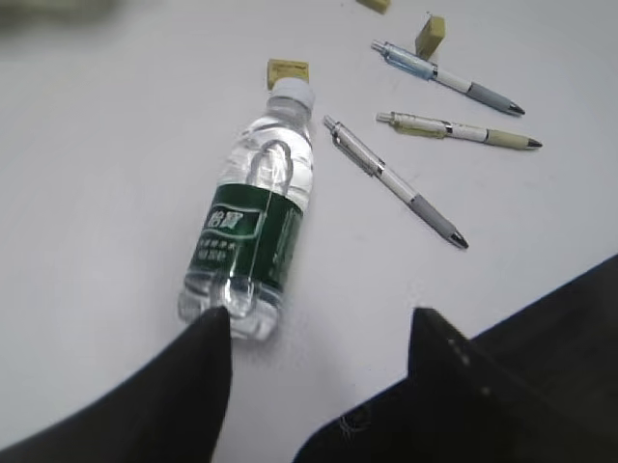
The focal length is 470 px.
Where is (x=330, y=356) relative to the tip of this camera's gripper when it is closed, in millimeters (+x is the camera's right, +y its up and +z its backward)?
(12, -63, -192)

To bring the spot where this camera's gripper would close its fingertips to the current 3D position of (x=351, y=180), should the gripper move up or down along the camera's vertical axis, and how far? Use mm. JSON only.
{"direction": "up", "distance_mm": 56}

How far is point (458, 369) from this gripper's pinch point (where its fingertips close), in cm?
4.2

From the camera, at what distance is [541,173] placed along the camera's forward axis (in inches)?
15.77

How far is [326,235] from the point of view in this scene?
0.340m

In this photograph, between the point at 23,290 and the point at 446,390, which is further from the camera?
the point at 23,290

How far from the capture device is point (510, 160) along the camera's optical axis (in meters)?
0.398

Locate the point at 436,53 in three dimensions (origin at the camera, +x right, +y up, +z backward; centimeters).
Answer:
(11.2, 14.1, -42.1)

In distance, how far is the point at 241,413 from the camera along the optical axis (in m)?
0.289

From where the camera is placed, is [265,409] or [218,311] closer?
[218,311]

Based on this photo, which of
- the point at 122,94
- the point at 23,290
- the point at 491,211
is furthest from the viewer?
the point at 491,211

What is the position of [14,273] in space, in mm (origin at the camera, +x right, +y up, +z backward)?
(-177, -36, -287)

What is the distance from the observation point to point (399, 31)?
419mm

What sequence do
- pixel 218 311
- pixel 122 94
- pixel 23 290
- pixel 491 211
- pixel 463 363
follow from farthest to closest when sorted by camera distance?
pixel 491 211 > pixel 122 94 > pixel 23 290 > pixel 218 311 > pixel 463 363

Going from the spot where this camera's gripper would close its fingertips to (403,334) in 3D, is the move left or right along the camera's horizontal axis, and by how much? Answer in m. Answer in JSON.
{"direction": "right", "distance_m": 0.062}

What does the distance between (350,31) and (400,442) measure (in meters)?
0.319

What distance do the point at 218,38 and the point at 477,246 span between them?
0.259 m

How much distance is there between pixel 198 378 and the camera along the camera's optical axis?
0.301 feet

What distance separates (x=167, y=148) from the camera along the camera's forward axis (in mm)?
336

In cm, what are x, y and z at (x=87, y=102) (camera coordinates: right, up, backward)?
(-15.5, 7.7, -33.5)

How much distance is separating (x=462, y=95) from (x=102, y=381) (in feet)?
1.139

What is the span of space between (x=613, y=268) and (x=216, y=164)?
0.323 m

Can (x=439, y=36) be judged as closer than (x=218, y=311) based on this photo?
No

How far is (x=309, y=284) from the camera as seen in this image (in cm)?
32.5

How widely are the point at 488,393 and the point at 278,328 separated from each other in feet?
0.790

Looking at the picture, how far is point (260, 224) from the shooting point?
0.905 feet

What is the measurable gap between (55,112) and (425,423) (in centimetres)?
31.9
